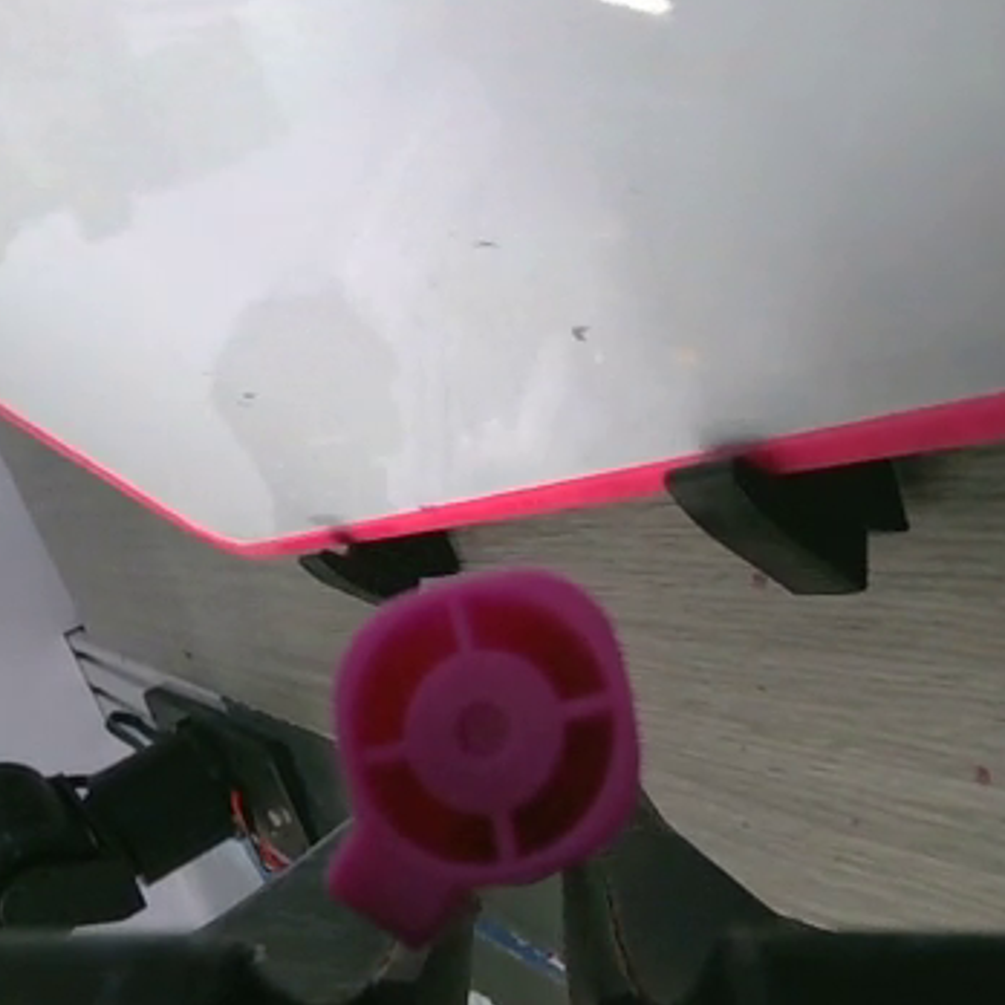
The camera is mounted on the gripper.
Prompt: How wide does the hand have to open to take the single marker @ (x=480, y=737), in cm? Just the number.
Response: 1.8

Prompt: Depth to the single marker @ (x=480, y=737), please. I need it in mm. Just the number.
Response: 69

